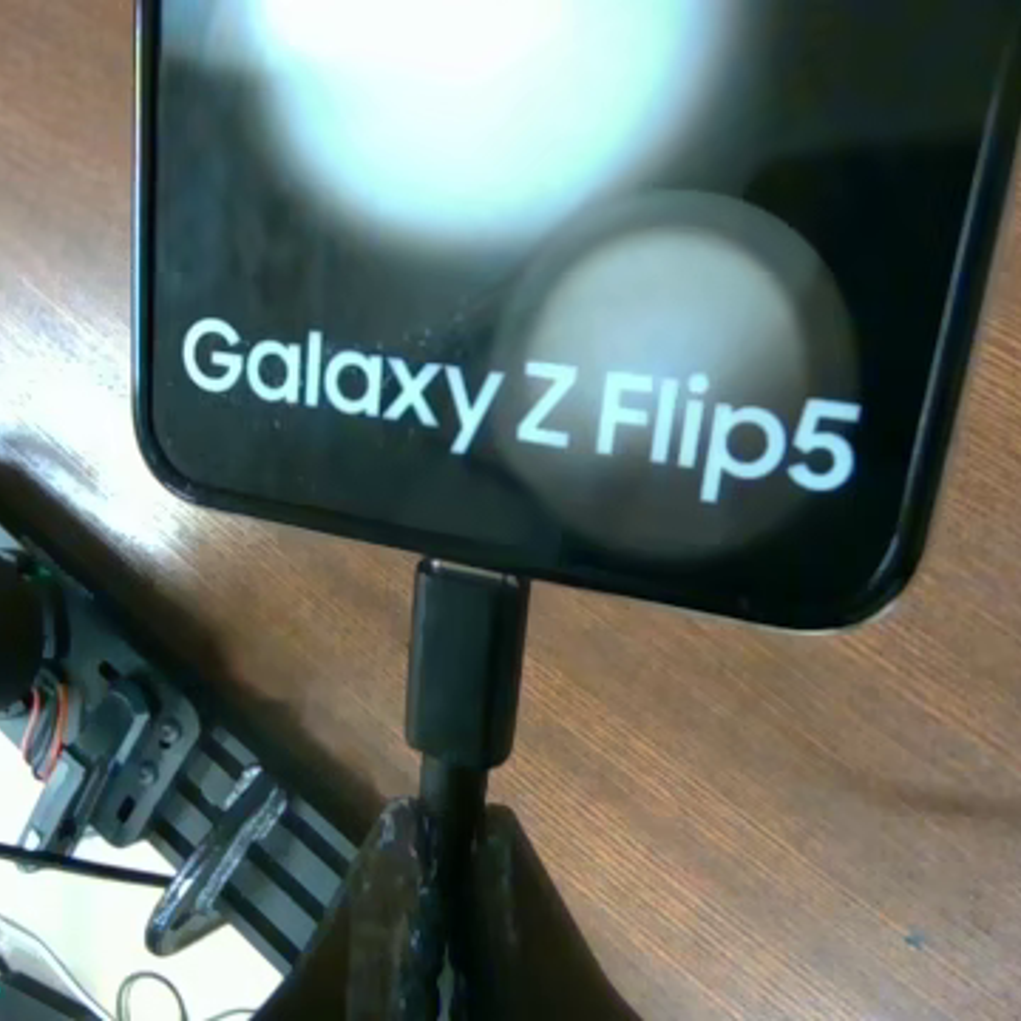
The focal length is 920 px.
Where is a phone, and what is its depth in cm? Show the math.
Pixel: (568, 239)
Edges: (137, 314), (977, 314)
Size in pixels = 977 − 137 = 840 px
Real size ≈ 6.8 cm
Distance from the camera = focal length × real size ÷ size in pixels = 920 × 6.8 ÷ 840 = 7.4 cm
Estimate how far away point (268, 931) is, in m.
0.34
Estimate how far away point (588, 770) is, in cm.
31.9
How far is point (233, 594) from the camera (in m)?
0.38
